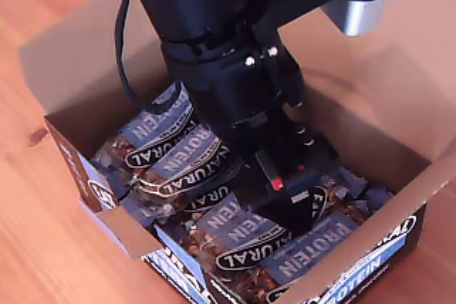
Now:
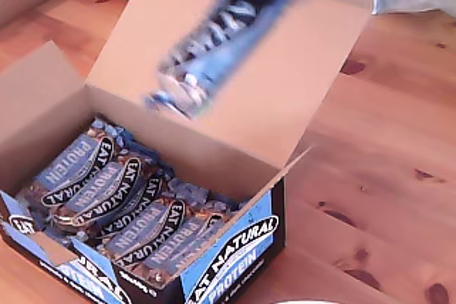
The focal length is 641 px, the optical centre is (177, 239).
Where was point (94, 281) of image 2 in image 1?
[179, 275]
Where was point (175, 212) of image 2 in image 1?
hidden
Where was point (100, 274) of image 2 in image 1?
[186, 272]
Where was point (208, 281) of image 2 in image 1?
[318, 298]
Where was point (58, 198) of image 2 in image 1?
[145, 158]
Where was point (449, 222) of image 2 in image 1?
out of view
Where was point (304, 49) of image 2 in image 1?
out of view
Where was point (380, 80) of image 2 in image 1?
out of view
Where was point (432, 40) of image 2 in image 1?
out of view
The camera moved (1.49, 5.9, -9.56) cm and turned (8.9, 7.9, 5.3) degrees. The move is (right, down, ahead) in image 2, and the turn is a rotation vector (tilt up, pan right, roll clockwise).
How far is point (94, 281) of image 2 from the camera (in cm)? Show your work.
Match in image 1: (179, 275)
Lens distortion: small
Corrected for the turn = (179, 275) rotated by (-8.9, -7.9, -5.3) degrees = (97, 381)
Parallax in y = 381 − 281 = 100 px
Pixels from centre = 381 − 239 = 142 px
Depth = (focal length × move down − pixels from centre × move ahead) ÷ parallax = (641 × 5.9 − 142 × (-9.56)) ÷ 100 = (3781.9 − (-1357.52)) ÷ 100 = 5139.42 ÷ 100 = 51.4 cm
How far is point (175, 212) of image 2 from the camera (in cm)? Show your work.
Match in image 1: hidden, so can't triangulate
Depth by eye ≈ 57.3 cm
